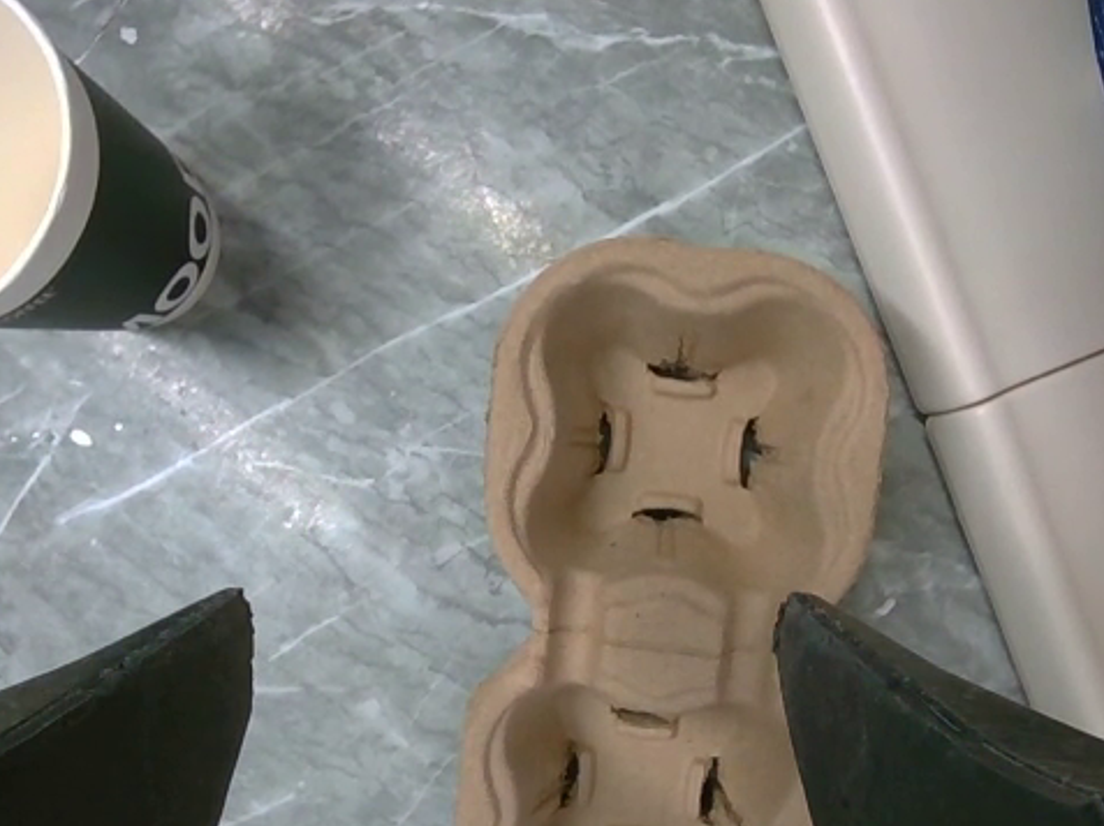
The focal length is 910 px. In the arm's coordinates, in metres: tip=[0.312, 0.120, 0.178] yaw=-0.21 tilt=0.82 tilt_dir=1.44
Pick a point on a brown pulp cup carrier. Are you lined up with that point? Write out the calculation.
Brown pulp cup carrier: pixel (681, 459)
Spot straight below the gripper: (566, 546)
Offset right in the image ≈ 0.034 m
Offset up in the image ≈ 0.025 m
Image right, in the arm's axes = (cos(yaw), sin(yaw)) = (cos(-0.21), sin(-0.21)) = (0.978, -0.208)
Image up, in the arm's axes = (-sin(yaw), cos(yaw)) = (0.208, 0.978)
Move = offset right × image right + offset up × image up = 0.034 × (0.978, -0.208) + 0.025 × (0.208, 0.978) = (0.038, 0.017) m
Goal = tip + move = (0.312, 0.120) + (0.038, 0.017) = (0.350, 0.137) m
Length of the move = √(0.038² + 0.017²) = 0.042 m
Lined up (within 0.02 m)? 0.042 ≥ 0.02, so no
